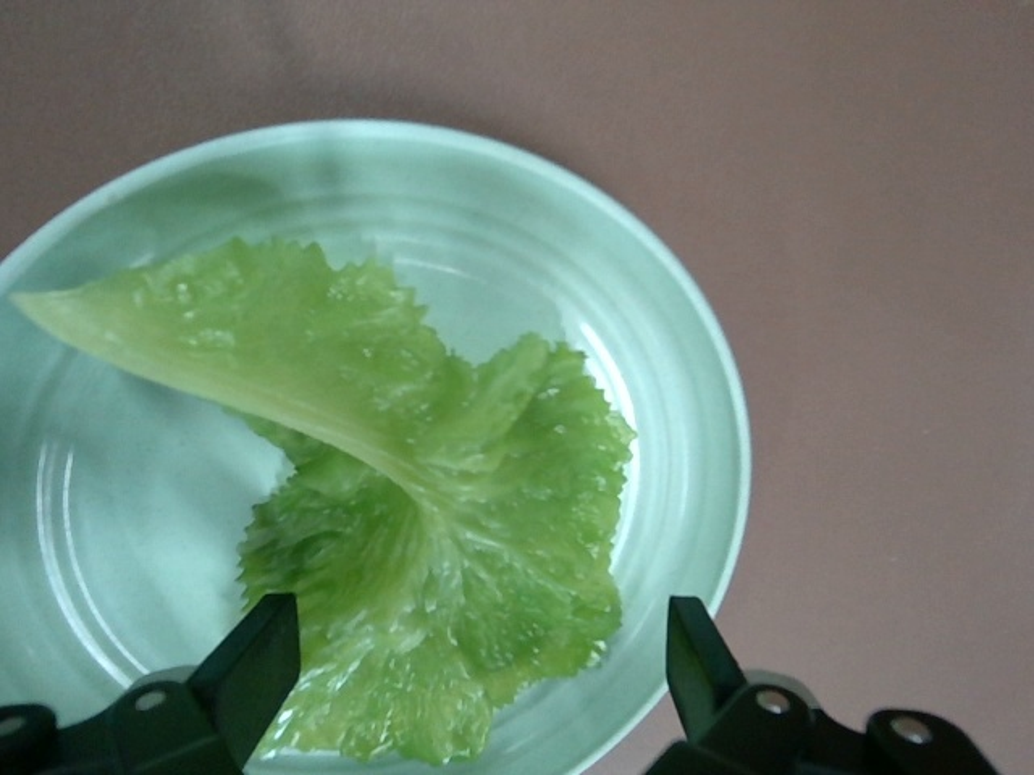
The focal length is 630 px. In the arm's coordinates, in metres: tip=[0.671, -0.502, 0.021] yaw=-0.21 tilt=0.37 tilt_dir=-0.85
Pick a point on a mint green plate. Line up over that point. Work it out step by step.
Mint green plate: pixel (131, 483)
Going straight down, the gripper lands at: (482, 630)
Gap right in the image: about -0.078 m
Gap up in the image: about 0.046 m
Image right, in the arm's axes = (cos(yaw), sin(yaw)) = (cos(-0.21), sin(-0.21)) = (0.978, -0.208)
Image up, in the arm's axes = (-sin(yaw), cos(yaw)) = (0.208, 0.978)
Move = gap right * image right + gap up * image up = -0.078 * (0.978, -0.208) + 0.046 * (0.208, 0.978) = (-0.067, 0.061) m
New position = tip + move = (0.671, -0.502) + (-0.067, 0.061) = (0.604, -0.441) m
Distance to move = sqrt((-0.067)^2 + 0.061^2) = 0.091 m
Already lined up (within 0.02 m)? 0.091 >= 0.02, so no
